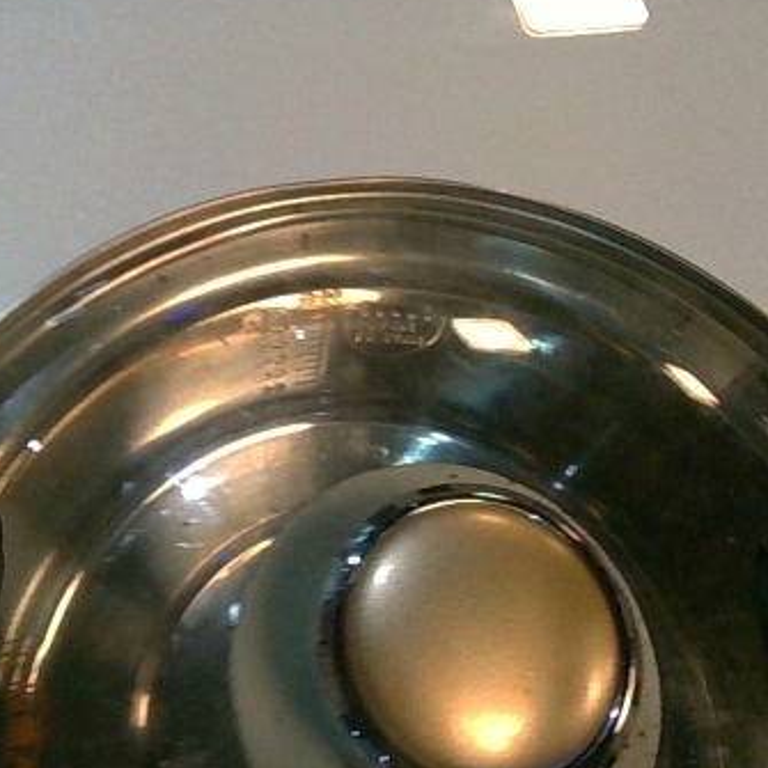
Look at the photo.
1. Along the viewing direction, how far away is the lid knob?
12.6cm.
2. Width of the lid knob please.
3.9cm.
